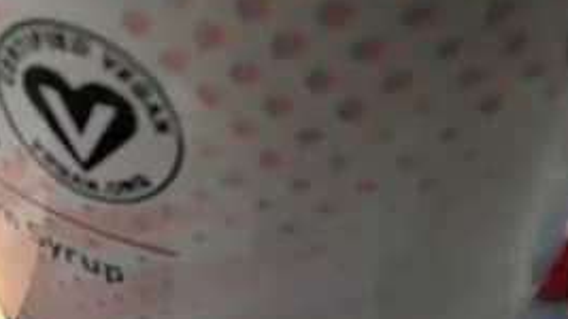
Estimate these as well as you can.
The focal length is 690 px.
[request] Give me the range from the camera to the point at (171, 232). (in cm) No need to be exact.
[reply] 5
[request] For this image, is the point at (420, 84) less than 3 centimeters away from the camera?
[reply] No
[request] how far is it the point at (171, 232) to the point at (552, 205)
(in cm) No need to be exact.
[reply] 3
